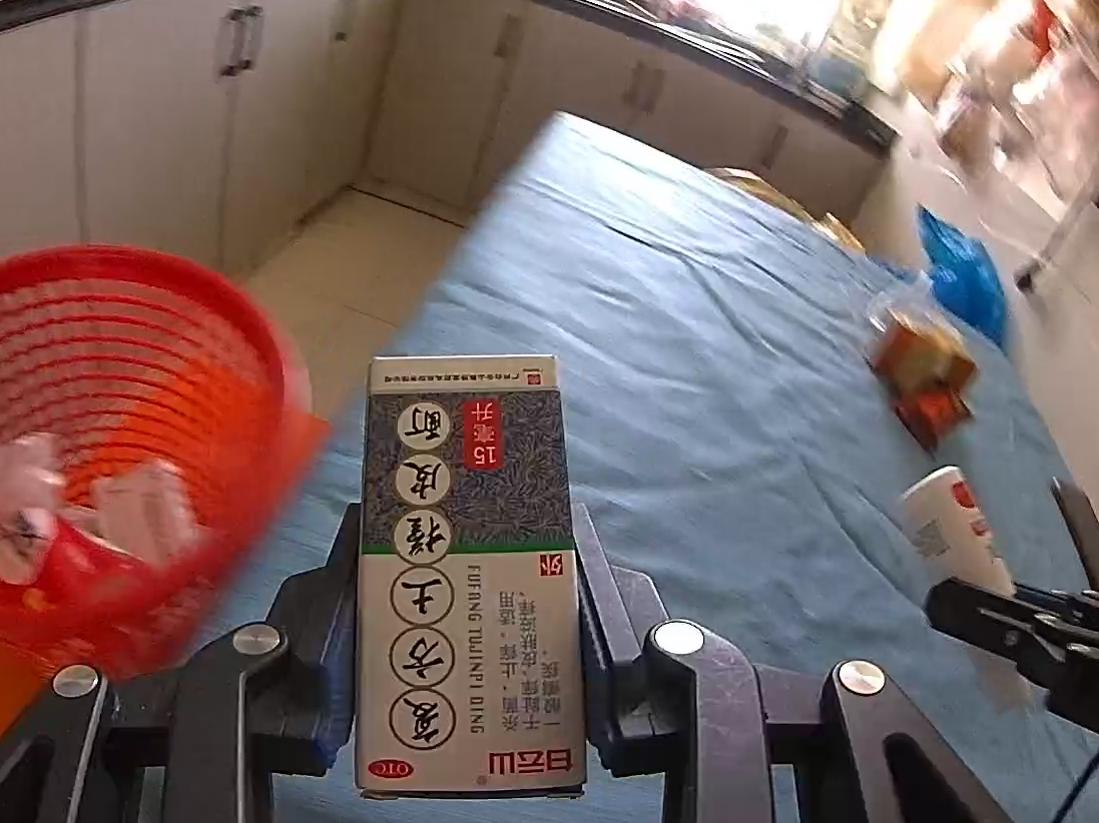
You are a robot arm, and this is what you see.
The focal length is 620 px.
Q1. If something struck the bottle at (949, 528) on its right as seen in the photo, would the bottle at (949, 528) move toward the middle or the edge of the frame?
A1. The middle

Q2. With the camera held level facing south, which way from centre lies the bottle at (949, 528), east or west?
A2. West

